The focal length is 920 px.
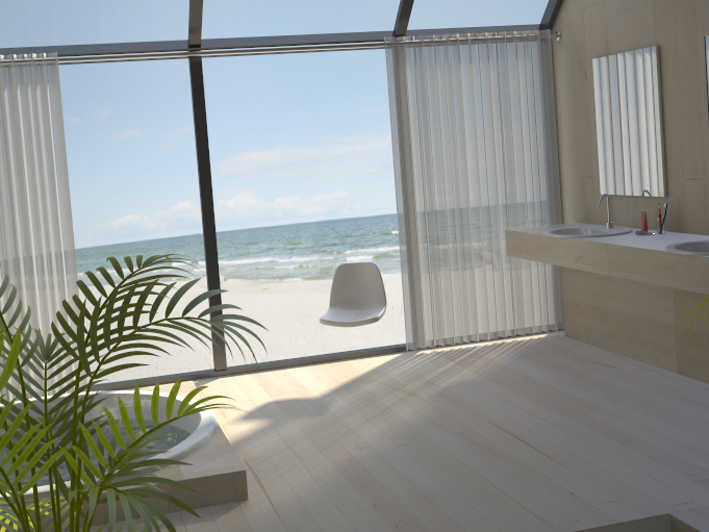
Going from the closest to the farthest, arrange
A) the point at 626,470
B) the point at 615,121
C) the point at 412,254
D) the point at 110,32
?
the point at 626,470 < the point at 615,121 < the point at 412,254 < the point at 110,32

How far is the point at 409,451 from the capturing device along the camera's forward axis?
4290 mm

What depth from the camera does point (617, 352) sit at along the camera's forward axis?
5.87 metres

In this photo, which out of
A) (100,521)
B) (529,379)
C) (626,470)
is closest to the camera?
(100,521)

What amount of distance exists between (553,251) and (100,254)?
11.4 metres

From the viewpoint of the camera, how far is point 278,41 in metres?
5.85

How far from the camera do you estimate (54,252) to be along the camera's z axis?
5.48m

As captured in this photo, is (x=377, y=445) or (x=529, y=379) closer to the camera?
(x=377, y=445)

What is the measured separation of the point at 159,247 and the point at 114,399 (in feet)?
36.4

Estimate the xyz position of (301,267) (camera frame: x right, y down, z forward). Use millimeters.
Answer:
(-950, 15, 16442)

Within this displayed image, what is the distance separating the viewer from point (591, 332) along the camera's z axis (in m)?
6.13

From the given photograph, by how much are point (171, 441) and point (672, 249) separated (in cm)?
263

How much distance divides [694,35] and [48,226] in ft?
12.5

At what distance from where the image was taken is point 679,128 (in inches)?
206

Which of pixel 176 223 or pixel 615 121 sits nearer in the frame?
pixel 615 121

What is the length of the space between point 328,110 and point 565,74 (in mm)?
10162

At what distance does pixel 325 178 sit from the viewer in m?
16.3

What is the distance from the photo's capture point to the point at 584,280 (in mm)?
6135

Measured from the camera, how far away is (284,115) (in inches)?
634

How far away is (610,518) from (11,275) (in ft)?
12.0

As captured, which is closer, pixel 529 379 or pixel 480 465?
pixel 480 465

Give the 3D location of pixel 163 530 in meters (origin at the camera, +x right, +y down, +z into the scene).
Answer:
(-0.73, 1.01, 3.55)

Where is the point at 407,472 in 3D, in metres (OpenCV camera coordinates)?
(0.22, 0.88, 4.03)
